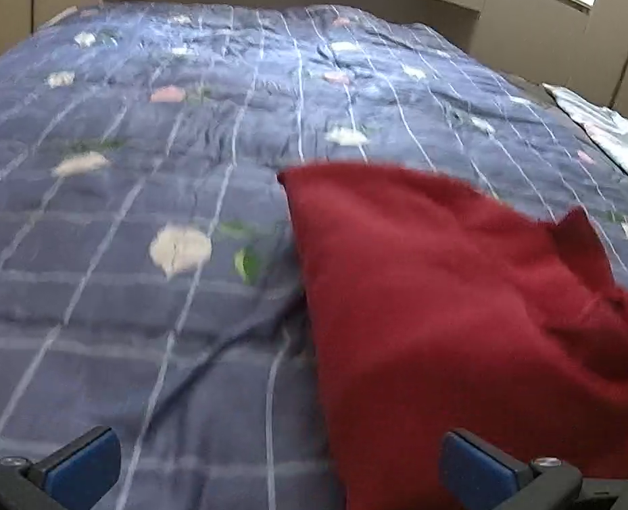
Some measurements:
Input: How far from the camera would you say the red garment near column 465, row 316 is? Tell me briefly.
Output: Somewhere near 20.6 centimetres.
Input: From where the camera stands, is the spot at pixel column 476, row 283 or the bed near column 73, row 248 closer? Tell me briefly.
Output: It's the spot at pixel column 476, row 283.
Input: Tell me how far into the scene the spot at pixel column 265, row 155 sits, measured from the camera. Tell me briefly.
Output: Close to 48.8 centimetres.
Input: How far does the spot at pixel column 280, row 279 lie from the point of view of this shot? Tell me briefly.
Output: About 32.6 centimetres from the camera.
Input: Depth-wise, which is further back, the spot at pixel column 276, row 426 or the spot at pixel column 151, row 294? Tell me briefly.
Output: Looks like the spot at pixel column 151, row 294.
Input: I'd like to know the distance between the bed near column 73, row 248 and the red garment near column 465, row 316. Tell me briefly.
Output: Somewhere around 25.3 centimetres.
Input: Estimate the camera's range to the spot at pixel column 260, row 442. Tell me briefly.
Output: I'd estimate 22.3 centimetres.
Input: Where along the depth axis is the spot at pixel column 617, row 148, counting from the camera? Tell me briefly.
Output: I'd estimate 93.9 centimetres.
